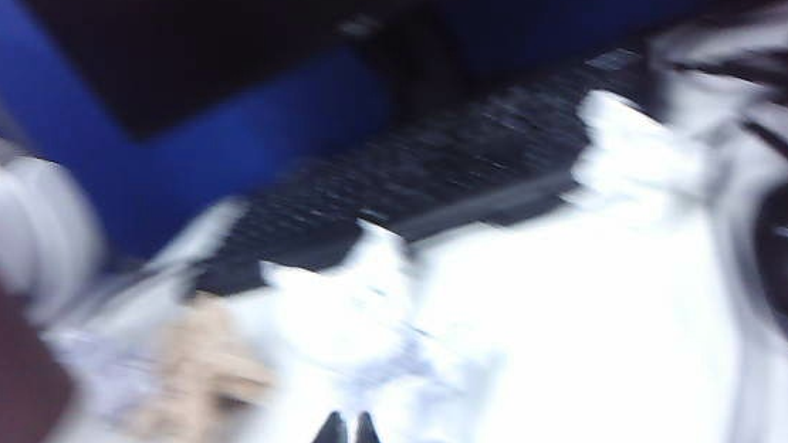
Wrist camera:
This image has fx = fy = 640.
With respect to the fingers, the tan ball at (209, 378) is located on the left.
Depth-wise, along the approach, the tan ball at (209, 378) lies in front of the fingers by 19 centimeters.
In the pointing direction, the distance still to close between the jaws and the white ball at (358, 307) is 17 centimeters.
To be level with the black keyboard at (415, 172), the gripper must still advance 37 centimeters.
